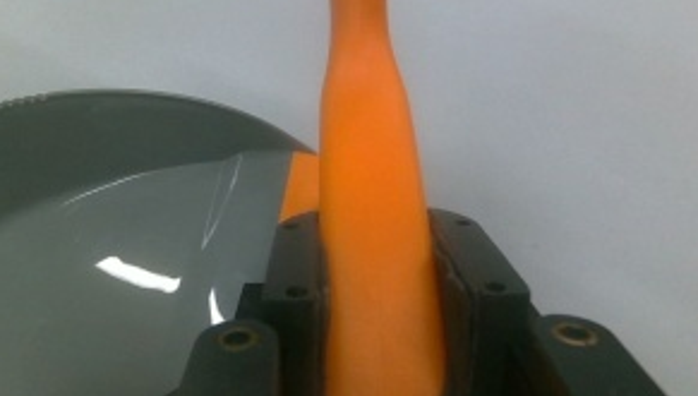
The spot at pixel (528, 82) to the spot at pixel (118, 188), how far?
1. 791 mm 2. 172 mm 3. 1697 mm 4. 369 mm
2.
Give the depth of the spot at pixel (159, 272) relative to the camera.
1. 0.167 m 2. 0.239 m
1.
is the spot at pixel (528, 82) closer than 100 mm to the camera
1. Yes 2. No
2.
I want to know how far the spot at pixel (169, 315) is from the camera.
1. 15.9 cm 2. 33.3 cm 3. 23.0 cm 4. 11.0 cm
1.
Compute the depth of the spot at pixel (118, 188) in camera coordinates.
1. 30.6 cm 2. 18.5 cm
2.
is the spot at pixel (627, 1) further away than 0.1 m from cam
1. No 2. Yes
2.
